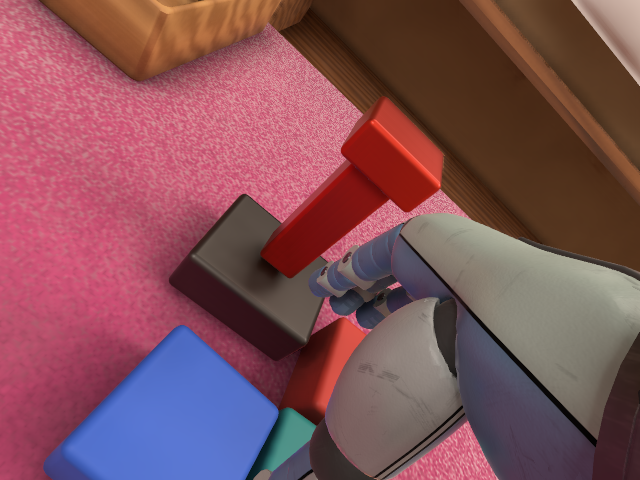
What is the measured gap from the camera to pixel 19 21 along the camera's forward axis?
36.3 centimetres

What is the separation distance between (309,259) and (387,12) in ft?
5.34

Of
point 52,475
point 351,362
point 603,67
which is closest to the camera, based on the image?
point 351,362

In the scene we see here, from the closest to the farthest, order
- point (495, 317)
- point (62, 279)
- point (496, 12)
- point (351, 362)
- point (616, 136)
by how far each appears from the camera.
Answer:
1. point (495, 317)
2. point (351, 362)
3. point (62, 279)
4. point (496, 12)
5. point (616, 136)

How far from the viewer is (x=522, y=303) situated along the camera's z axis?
0.201 ft

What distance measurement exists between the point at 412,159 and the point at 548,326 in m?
0.18

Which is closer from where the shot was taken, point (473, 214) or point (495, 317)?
point (495, 317)

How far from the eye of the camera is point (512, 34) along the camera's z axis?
1014mm

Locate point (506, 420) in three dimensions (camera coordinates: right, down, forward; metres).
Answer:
(0.027, 0.026, 0.056)

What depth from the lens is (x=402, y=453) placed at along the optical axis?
0.08m

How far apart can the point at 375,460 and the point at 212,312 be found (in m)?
0.26

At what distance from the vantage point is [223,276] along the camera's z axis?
0.963 feet

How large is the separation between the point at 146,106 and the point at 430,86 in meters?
1.55

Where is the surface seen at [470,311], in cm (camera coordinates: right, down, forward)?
(2.7, 1.3, 6.8)

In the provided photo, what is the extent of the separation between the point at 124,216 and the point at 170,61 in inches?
8.75

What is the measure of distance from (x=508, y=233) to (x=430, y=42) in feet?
2.92

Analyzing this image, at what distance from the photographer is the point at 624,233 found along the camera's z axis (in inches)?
72.39

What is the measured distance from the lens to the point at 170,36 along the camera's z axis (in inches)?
15.75

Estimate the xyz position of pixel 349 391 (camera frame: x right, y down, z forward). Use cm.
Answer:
(0.6, 3.2, 8.0)

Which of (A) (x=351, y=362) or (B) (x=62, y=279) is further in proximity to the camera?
(B) (x=62, y=279)

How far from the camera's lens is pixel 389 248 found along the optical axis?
0.13 metres

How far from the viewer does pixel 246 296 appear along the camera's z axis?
0.30 metres

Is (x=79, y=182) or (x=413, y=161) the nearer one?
(x=413, y=161)
